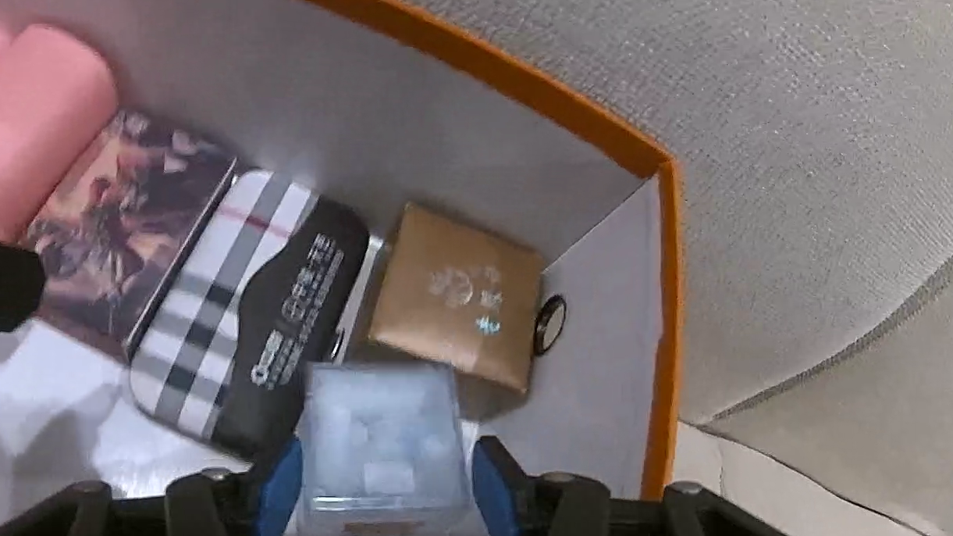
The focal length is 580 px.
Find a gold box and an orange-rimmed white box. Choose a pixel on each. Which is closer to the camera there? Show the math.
Gold box: pixel (456, 285), depth ≈ 17.5 cm
Orange-rimmed white box: pixel (370, 12), depth ≈ 13.1 cm
Depths: 13.1 < 17.5
Answer: orange-rimmed white box
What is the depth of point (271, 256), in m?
0.181
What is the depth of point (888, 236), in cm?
15.5
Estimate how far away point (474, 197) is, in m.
0.179
